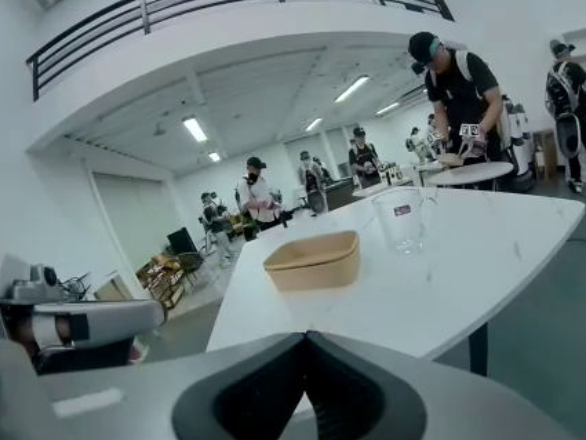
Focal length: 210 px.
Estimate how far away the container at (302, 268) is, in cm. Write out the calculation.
True span ≈ 15.4 cm
Opposite edges: (267, 270), (358, 256)
Span in the image = sqrt((358 - 267)^2 + (270 - 256)^2) = 92 px
Depth = focal length * true span / span in the image = 210 * 15.4 / 92 = 35.2 cm
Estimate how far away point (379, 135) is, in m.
5.090
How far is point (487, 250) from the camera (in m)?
0.254
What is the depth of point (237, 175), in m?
5.067
